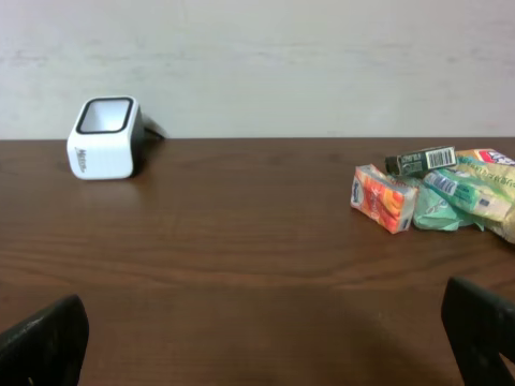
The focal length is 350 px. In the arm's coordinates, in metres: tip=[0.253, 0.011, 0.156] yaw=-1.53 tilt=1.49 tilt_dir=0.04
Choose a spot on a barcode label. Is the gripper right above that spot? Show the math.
Barcode label: pixel (441, 157)
Going straight down, the gripper lands: below the image
Error right in the image: about 0.204 m
Error up in the image: about 0.290 m
Image right, in the arm's axes = (cos(yaw), sin(yaw)) = (cos(-1.53), sin(-1.53)) = (0.041, -0.999)
Image up, in the arm's axes = (-sin(yaw), cos(yaw)) = (0.999, 0.041)
Move = error right * image right + error up * image up = 0.204 * (0.041, -0.999) + 0.290 * (0.999, 0.041) = (0.298, -0.192) m
New position = tip + move = (0.253, 0.011) + (0.298, -0.192) = (0.551, -0.181) m
Length of the move = sqrt(0.298^2 + (-0.192)^2) = 0.354 m
Lined up (within 0.02 m)? 0.354 >= 0.02, so no
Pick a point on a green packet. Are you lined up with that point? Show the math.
Green packet: pixel (438, 216)
Going straight down, the gripper lands: below the image
Error right in the image: about 0.191 m
Error up in the image: about 0.242 m
Image right, in the arm's axes = (cos(yaw), sin(yaw)) = (cos(-1.53), sin(-1.53)) = (0.041, -0.999)
Image up, in the arm's axes = (-sin(yaw), cos(yaw)) = (0.999, 0.041)
Move = error right * image right + error up * image up = 0.191 * (0.041, -0.999) + 0.242 * (0.999, 0.041) = (0.250, -0.181) m
New position = tip + move = (0.253, 0.011) + (0.250, -0.181) = (0.503, -0.170) m
Length of the move = sqrt(0.250^2 + (-0.181)^2) = 0.309 m
Lined up (within 0.02 m)? 0.309 >= 0.02, so no
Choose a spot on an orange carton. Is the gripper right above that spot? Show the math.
Orange carton: pixel (383, 197)
Going straight down, the gripper lands: below the image
Error right in the image: about 0.132 m
Error up in the image: about 0.251 m
Image right, in the arm's axes = (cos(yaw), sin(yaw)) = (cos(-1.53), sin(-1.53)) = (0.041, -0.999)
Image up, in the arm's axes = (-sin(yaw), cos(yaw)) = (0.999, 0.041)
Move = error right * image right + error up * image up = 0.132 * (0.041, -0.999) + 0.251 * (0.999, 0.041) = (0.256, -0.122) m
New position = tip + move = (0.253, 0.011) + (0.256, -0.122) = (0.509, -0.111) m
Length of the move = sqrt(0.256^2 + (-0.122)^2) = 0.284 m
Lined up (within 0.02 m)? 0.284 >= 0.02, so no
